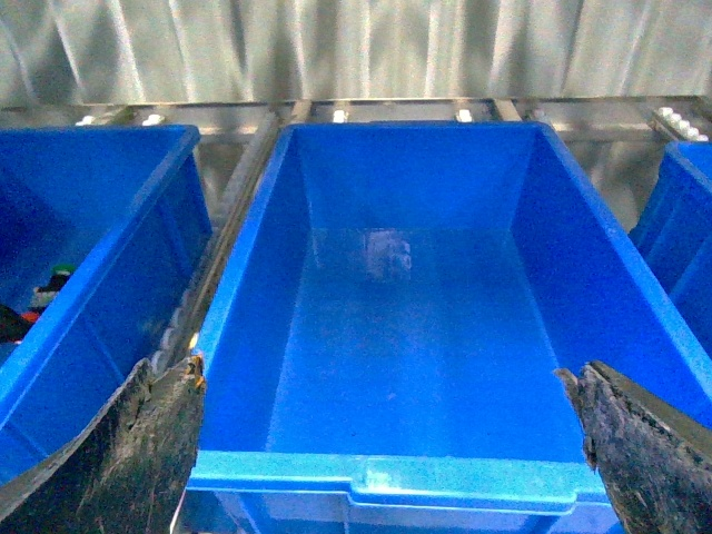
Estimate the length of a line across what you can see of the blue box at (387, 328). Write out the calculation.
True size ≈ 35.8 cm
Opposite edges: (203, 328), (688, 328)
Size in the image = 688 - 203 = 485 px
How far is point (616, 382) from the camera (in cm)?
8.7
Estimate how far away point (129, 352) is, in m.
0.46
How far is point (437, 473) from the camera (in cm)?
24.0
